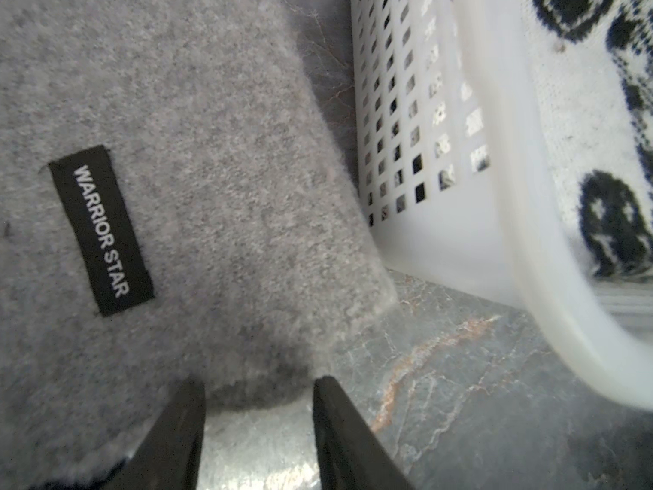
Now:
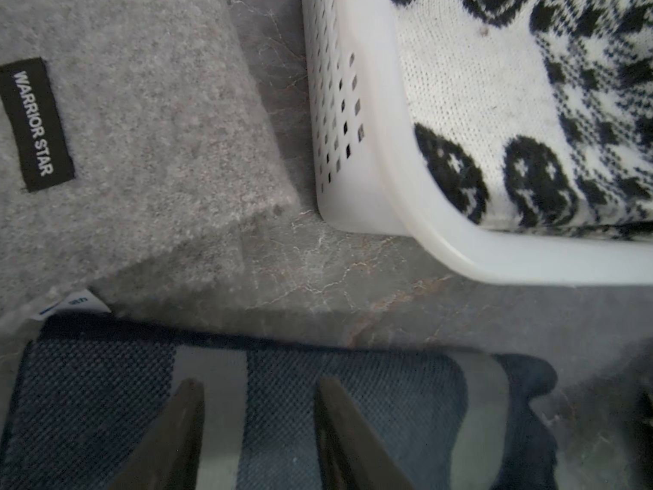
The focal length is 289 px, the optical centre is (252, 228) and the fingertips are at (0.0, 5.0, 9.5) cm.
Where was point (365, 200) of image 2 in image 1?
[440, 255]
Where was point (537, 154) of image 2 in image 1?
[615, 193]
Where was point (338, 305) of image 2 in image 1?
[378, 349]
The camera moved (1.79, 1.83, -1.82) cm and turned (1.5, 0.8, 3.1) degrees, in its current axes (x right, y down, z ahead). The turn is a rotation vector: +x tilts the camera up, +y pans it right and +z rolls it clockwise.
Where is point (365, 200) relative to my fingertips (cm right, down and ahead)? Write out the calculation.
Same point in image 1: (440, 255)
Lens distortion: small
With the camera's turn undone = (440, 255) rotated by (-1.5, -0.8, -3.1) degrees = (436, 252)
Disparity in x = 436 − 365 = 71 px
Pixels from centre = 436 − 252 = 184 px
Depth = (focal length × move right − pixels from centre × move ahead) / disparity = (289 × 1.79 − 184 × (-1.82)) / 71 = (517.31 − (-334.88)) / 71 = 852.19 / 71 = 12.0 cm
Right of the camera = (x − centre x) × depth / focal length = (365 − 252) × 12.0 / 289 = 4.7 cm
Down from the camera = (y − centre y) × depth / focal length = (200 − 228) × 12.0 / 289 = -1.2 cm
From the fingertips = (right, down, depth) − fingertips = (4.7, -1.2, 12.0) − (0.0, 5.0, 9.5) = (4.7, -6.2, 2.5) cm
Between the fingers? no
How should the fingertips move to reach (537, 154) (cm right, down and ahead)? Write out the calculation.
Same point in image 1: (615, 193)
Lens distortion: small
With the camera's turn undone = (615, 193) rotated by (-1.5, -0.8, -3.1) degrees = (601, 182)
Disparity in x = 601 − 537 = 64 px
Pixels from centre = 601 − 252 = 349 px
Depth = (focal length × move right − pixels from centre × move ahead) / disparity = (289 × 1.79 − 349 × (-1.82)) / 64 = (517.31 − (-635.18)) / 64 = 1152.49 / 64 = 18.0 cm
Right of the camera ≈ 17.8 cm
Down from the camera ≈ -4.3 cm
From the fingertips = (right, down, depth) − fingertips = (17.8, -4.3, 18.0) − (0.0, 5.0, 9.5) = (17.8, -9.3, 8.5) cm
Between the fingers? no
